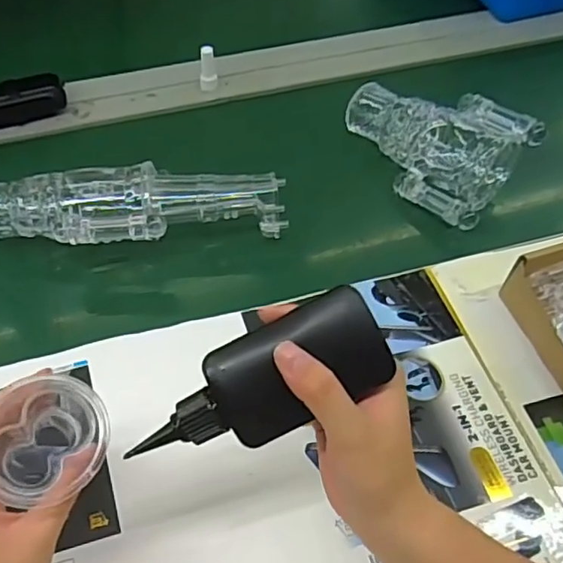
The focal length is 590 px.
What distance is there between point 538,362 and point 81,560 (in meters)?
0.41

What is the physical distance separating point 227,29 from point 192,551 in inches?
35.01

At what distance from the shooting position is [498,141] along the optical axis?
0.60 m

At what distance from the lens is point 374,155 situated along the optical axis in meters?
0.69

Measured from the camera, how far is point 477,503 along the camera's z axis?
43.8 centimetres

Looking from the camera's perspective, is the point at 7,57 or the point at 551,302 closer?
the point at 551,302

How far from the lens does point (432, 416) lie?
0.48 meters

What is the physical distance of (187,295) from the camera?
2.027ft

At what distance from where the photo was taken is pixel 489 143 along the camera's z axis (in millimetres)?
601

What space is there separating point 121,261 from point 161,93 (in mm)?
244

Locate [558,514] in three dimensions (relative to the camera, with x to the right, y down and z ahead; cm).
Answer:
(20.9, 17.8, 43.8)

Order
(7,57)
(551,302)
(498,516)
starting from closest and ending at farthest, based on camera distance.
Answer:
(498,516) → (551,302) → (7,57)

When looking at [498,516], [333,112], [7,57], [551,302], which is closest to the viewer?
[498,516]

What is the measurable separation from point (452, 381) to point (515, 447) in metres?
0.07

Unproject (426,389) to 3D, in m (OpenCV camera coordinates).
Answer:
(0.121, 0.093, 0.493)

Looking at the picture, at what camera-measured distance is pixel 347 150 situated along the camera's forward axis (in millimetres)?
698

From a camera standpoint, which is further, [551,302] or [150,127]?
[150,127]

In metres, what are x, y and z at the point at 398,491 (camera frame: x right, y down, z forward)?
(0.061, 0.110, 0.298)

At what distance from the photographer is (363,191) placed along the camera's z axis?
0.70 meters

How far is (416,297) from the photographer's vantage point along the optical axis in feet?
1.81

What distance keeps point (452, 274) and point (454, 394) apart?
0.13 meters
